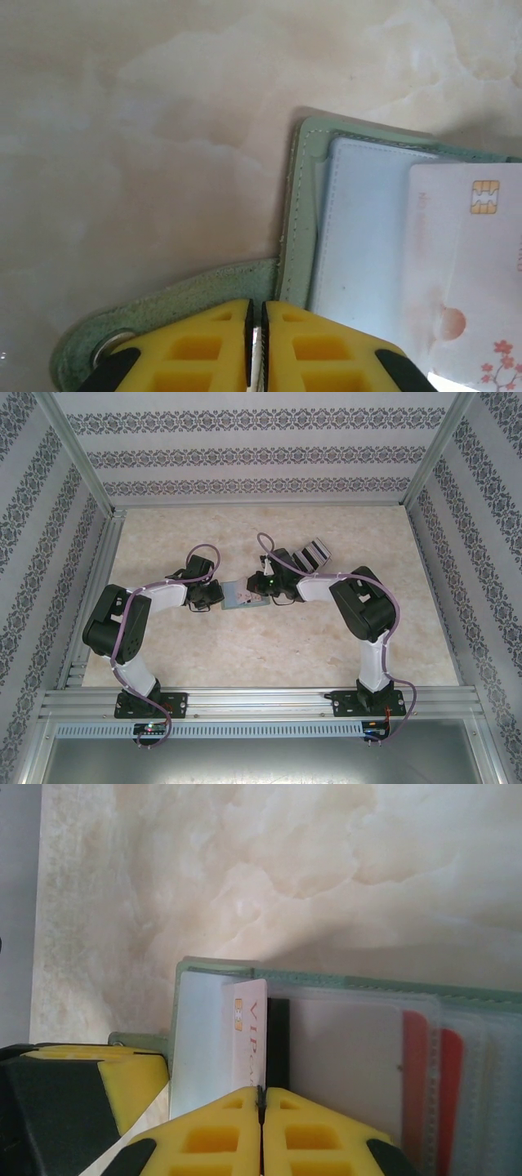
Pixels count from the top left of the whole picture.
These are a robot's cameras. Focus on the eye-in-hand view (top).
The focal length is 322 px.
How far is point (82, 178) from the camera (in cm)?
7.2
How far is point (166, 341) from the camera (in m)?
0.07
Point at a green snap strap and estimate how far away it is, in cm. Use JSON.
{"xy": [180, 302], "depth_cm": 8.6}
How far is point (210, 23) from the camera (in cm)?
7.8
